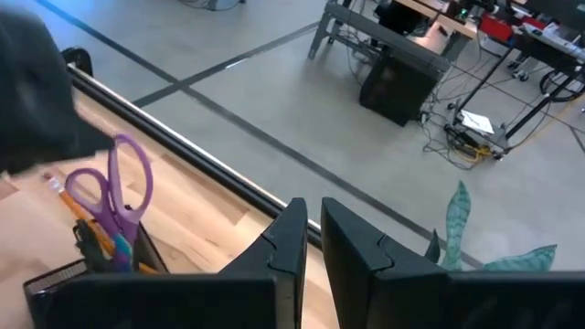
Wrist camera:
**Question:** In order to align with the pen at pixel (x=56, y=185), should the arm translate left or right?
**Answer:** left

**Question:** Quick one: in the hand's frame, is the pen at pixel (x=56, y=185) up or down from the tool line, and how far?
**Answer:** 0.114 m down

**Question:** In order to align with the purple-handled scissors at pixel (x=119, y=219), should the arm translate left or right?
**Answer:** left

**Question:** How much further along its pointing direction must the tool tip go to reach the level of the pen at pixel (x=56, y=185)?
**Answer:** 0.270 m

